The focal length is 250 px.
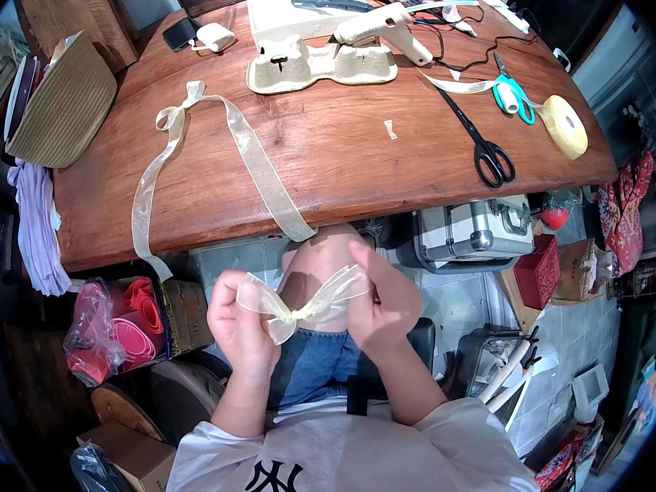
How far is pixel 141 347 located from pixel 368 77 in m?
0.968

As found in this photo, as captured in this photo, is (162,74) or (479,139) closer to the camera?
(479,139)

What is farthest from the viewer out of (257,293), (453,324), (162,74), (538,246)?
(453,324)

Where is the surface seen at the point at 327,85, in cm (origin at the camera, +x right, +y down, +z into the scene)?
(0.2, -21.8, 29.5)

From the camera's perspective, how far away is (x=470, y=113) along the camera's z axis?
0.285m

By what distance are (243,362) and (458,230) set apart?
0.486 metres

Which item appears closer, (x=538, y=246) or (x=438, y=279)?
(x=538, y=246)

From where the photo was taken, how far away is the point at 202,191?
281 mm

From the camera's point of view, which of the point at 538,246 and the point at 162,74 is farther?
the point at 538,246

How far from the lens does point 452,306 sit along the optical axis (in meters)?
0.994

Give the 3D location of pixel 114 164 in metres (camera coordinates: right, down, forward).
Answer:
(-0.370, -0.137, 0.306)

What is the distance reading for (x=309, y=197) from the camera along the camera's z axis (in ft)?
0.893

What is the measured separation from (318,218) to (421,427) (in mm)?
327

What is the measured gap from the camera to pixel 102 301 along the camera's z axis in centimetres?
61.1

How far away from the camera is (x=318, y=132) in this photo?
28.4 centimetres

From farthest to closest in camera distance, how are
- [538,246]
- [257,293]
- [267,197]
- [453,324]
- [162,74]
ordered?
1. [453,324]
2. [538,246]
3. [162,74]
4. [267,197]
5. [257,293]

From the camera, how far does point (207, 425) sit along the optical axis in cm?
28.4

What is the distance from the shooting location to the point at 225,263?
1025 mm

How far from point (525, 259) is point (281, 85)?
961 mm

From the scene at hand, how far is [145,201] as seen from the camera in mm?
280

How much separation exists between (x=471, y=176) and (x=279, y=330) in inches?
11.20

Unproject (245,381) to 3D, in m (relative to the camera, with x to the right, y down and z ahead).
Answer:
(-0.081, 0.138, 0.220)

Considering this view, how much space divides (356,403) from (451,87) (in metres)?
0.502
